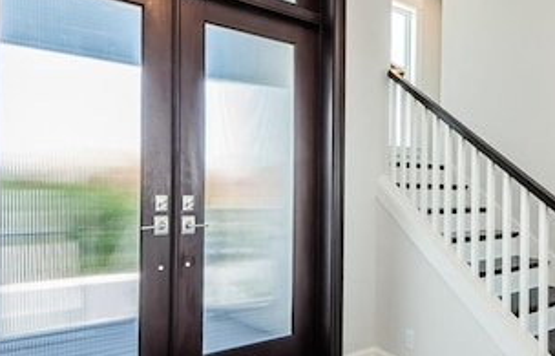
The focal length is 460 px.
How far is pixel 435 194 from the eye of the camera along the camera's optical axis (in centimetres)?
262

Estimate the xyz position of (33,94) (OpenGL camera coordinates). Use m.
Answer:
(-1.03, 0.37, -2.25)

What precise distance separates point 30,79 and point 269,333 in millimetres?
1793

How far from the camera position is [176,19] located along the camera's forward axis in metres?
2.53

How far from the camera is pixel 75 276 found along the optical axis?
2307 mm

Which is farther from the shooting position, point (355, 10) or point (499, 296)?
point (355, 10)

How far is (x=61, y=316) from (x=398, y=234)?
1.83 metres

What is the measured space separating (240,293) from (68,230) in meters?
0.94

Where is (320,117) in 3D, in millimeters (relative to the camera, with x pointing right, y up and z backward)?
(303, 379, -2900)

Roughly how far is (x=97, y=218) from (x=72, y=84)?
63 centimetres

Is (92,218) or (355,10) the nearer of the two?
(92,218)

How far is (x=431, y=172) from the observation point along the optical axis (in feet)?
9.24

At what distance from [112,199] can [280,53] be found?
128cm

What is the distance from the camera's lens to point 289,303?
283cm

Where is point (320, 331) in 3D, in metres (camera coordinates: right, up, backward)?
(0.30, -0.98, -2.88)

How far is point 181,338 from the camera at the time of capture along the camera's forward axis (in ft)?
8.25

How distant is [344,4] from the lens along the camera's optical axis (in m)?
2.87

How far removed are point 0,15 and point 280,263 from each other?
5.92 ft

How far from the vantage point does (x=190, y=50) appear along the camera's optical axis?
257cm

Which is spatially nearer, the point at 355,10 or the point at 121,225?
the point at 121,225

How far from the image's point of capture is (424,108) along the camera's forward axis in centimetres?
283
